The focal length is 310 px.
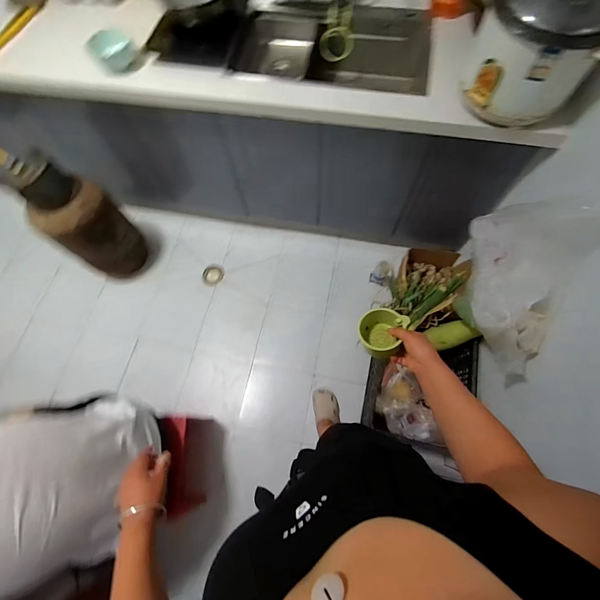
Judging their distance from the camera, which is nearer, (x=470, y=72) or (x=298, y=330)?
(x=470, y=72)

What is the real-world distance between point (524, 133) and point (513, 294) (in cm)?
55.1

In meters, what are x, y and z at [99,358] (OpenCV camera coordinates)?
(-1.012, 0.297, 1.567)

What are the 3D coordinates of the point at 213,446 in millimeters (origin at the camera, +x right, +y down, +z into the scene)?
(-391, 659, 1397)

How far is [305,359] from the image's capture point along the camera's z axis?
60.31 inches

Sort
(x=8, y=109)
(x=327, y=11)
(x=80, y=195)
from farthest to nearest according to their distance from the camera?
(x=8, y=109) → (x=80, y=195) → (x=327, y=11)

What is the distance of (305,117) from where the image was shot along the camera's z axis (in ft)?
4.064

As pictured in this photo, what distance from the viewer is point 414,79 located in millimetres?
1204

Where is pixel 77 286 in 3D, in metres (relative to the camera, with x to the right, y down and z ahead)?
(-1.261, -0.077, 1.764)

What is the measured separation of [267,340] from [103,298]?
3.152ft

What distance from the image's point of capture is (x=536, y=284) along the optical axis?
778 millimetres

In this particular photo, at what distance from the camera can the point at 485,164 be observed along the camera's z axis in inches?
44.79

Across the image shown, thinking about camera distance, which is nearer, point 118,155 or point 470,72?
point 470,72

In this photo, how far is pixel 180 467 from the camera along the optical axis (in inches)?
43.51

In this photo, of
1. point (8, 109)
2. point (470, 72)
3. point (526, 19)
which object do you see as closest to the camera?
point (526, 19)

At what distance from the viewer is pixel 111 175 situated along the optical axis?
1.695 m

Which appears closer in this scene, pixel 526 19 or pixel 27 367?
pixel 526 19

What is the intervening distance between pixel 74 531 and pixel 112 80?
4.443 ft

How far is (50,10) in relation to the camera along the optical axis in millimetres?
1214

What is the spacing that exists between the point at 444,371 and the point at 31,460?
890mm

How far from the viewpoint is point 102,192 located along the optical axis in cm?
129.8

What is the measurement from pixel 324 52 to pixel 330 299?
1054 mm

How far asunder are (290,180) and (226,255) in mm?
579
